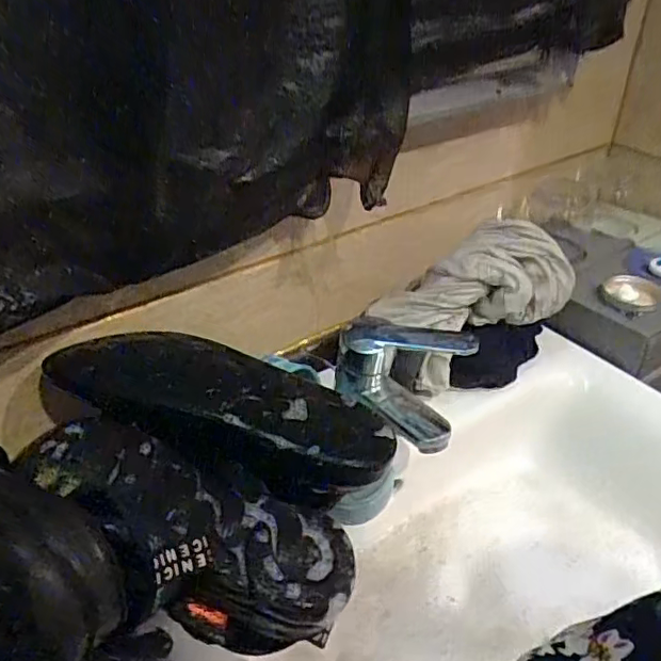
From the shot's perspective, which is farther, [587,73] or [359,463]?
[587,73]

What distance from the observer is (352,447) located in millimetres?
400

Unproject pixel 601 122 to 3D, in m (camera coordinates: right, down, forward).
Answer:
(0.362, -0.278, 0.801)

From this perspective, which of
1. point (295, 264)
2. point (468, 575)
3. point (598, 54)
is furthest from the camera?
point (598, 54)

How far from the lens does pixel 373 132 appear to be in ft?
2.00

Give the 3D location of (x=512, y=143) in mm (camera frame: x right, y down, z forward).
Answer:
(217, -224, 719)

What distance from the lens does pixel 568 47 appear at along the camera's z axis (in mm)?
617

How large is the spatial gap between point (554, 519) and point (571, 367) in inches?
6.17

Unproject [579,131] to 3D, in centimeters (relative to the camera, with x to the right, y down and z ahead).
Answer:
(32.7, -26.1, 79.0)

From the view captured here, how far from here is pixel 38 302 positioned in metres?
0.41

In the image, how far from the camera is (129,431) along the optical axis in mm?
420

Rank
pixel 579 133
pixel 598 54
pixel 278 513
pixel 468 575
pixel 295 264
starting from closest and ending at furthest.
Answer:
pixel 278 513
pixel 468 575
pixel 295 264
pixel 598 54
pixel 579 133

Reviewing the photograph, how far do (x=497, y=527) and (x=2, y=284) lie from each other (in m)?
0.46

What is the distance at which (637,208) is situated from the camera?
2.477ft

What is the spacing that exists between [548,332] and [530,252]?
9.5 centimetres

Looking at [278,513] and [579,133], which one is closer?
[278,513]

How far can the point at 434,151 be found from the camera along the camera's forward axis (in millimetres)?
645

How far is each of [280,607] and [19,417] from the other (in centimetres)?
29.2

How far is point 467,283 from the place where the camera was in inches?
22.22

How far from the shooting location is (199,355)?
0.48 meters

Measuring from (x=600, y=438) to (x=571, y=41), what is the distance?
39.9cm

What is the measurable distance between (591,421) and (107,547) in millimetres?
453

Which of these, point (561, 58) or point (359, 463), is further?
point (561, 58)
